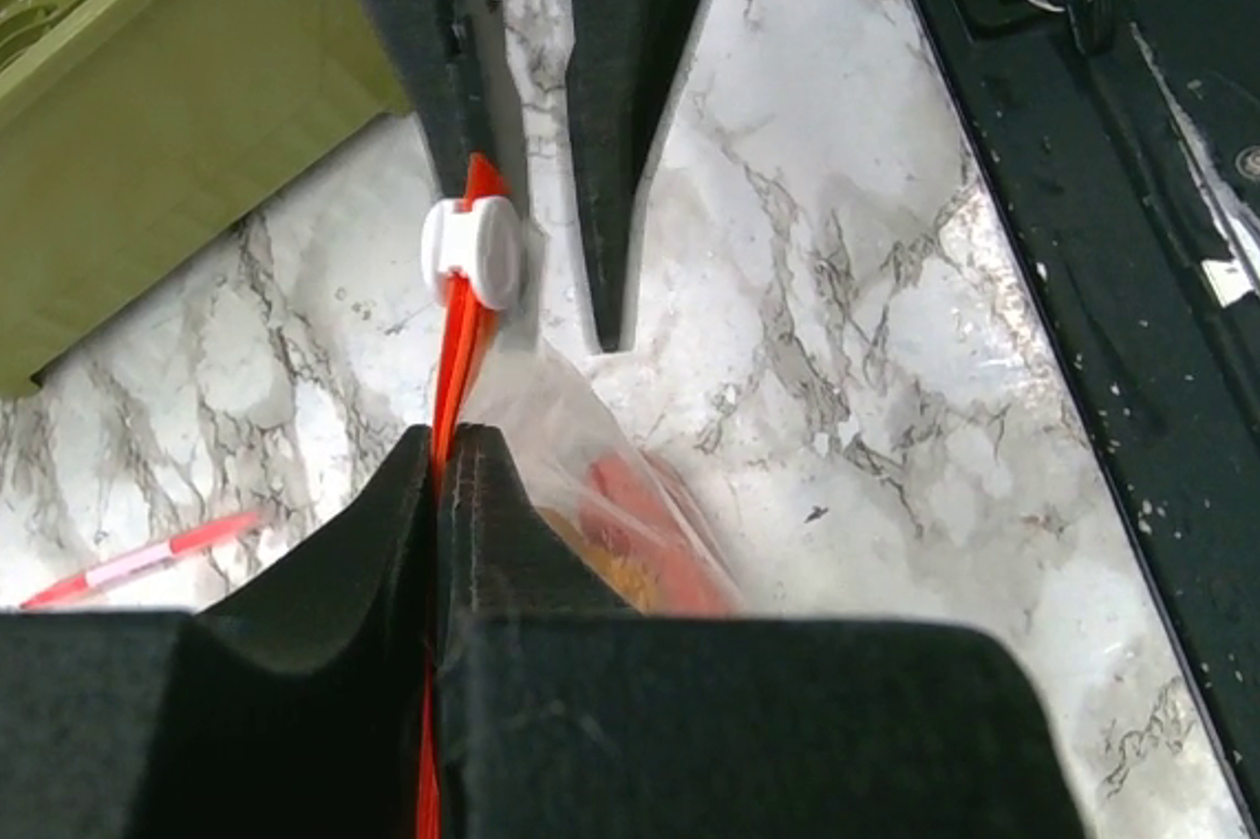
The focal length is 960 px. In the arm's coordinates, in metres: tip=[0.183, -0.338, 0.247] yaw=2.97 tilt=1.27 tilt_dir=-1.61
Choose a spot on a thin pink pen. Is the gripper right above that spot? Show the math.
Thin pink pen: pixel (157, 555)
Spot straight below the gripper: (710, 589)
Error right in the picture ≈ -0.248 m
Error up in the picture ≈ 0.024 m
Picture right, in the arm's axes = (cos(yaw), sin(yaw)) = (cos(2.97), sin(2.97)) = (-0.985, 0.171)
Picture up, in the arm's axes = (-sin(yaw), cos(yaw)) = (-0.171, -0.985)
Move = error right * picture right + error up * picture up = -0.248 * (-0.985, 0.171) + 0.024 * (-0.171, -0.985) = (0.240, -0.066) m
Target = tip + move = (0.183, -0.338) + (0.240, -0.066) = (0.423, -0.404) m
Length of the move = sqrt(0.240^2 + (-0.066)^2) = 0.249 m
Lined up (within 0.02 m)? 0.249 >= 0.02, so no
